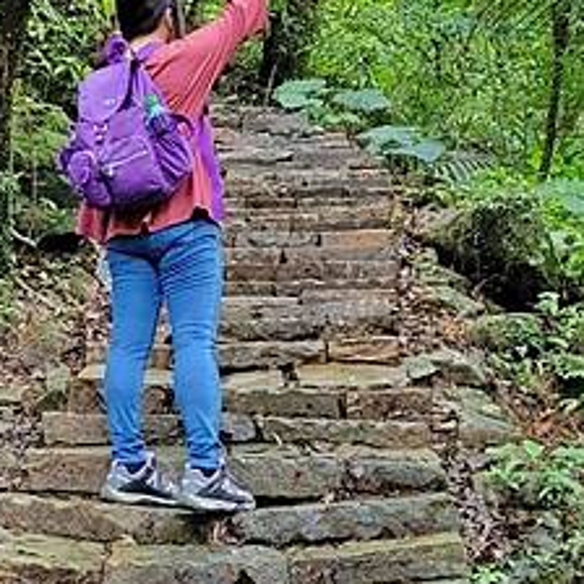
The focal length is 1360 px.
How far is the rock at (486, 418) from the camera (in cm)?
542.6
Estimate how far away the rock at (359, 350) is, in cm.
563.3
